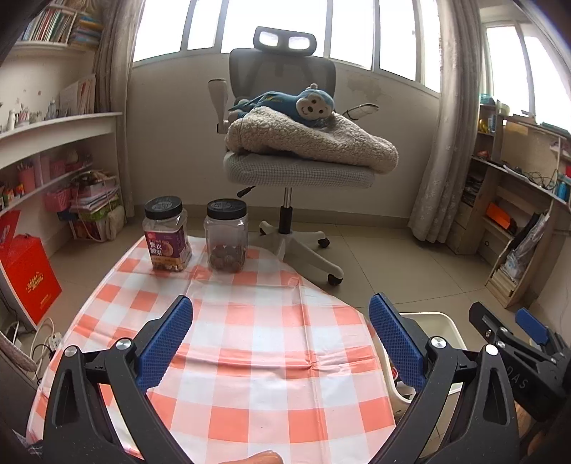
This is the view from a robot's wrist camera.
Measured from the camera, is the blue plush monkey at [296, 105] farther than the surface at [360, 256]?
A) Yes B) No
B
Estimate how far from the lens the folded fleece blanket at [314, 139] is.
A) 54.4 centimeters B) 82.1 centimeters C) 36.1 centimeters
A
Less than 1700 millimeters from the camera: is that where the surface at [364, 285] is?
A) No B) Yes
B
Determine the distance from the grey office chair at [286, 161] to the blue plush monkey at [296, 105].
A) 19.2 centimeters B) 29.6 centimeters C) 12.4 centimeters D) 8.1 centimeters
A
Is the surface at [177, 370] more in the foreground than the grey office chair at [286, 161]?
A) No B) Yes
B
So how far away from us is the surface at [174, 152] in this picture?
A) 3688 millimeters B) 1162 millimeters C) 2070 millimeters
B
